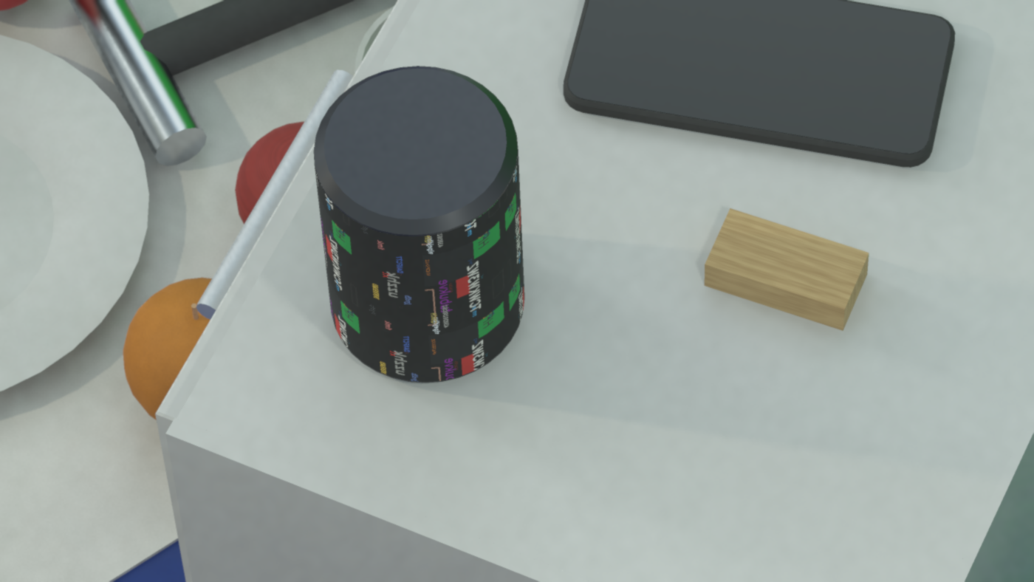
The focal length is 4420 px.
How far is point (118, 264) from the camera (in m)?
2.090
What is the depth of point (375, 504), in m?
1.642
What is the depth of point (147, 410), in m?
2.028
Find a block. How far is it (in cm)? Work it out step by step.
Pixel: (786, 269)
Opposite edges: (714, 245), (859, 292)
Size in the image = √((859 - 714)² + (292 - 245)²) = 152 px
Actual size ≈ 5.8 cm
Depth = focal length · actual size / size in the image = 4420 · 5.8 / 152 = 168.7 cm
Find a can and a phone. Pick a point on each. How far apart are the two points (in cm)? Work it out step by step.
Can: pixel (421, 222), depth ≈ 157.9 cm
Phone: pixel (769, 72), depth ≈ 173.3 cm
Difference in the image plane ≈ 14.6 cm
Depth difference = 173.3 - 157.9 = 15.4 cm
Distance = √(difference in the image plane² + depth difference²) = √(14.6² + 15.4²) = 21.2 cm
